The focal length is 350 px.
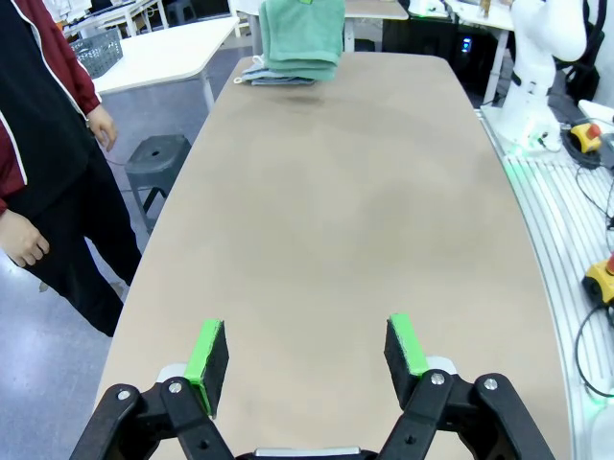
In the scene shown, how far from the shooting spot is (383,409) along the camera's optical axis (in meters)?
0.346

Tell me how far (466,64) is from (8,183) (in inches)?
106.27

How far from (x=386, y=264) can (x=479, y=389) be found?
376mm

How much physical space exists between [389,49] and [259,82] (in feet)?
5.186

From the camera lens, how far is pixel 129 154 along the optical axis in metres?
2.171

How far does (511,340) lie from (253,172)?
1.583 feet

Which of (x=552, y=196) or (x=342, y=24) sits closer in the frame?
(x=342, y=24)

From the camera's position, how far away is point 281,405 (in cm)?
35.7

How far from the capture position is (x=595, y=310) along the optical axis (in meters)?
0.503

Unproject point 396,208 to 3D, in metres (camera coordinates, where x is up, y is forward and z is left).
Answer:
(0.043, 0.522, -0.140)

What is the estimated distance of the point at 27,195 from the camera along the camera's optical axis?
557 millimetres

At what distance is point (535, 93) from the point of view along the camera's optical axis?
0.682 metres

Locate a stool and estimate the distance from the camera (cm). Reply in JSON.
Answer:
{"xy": [160, 158], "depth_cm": 141.4}

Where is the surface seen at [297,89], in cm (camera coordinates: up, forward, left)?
(34.7, 77.2, 1.7)

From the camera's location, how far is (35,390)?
3.850 ft

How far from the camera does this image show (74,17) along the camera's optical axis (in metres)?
2.728

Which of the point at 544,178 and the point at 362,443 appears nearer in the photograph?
the point at 362,443

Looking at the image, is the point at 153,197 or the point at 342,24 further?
the point at 153,197
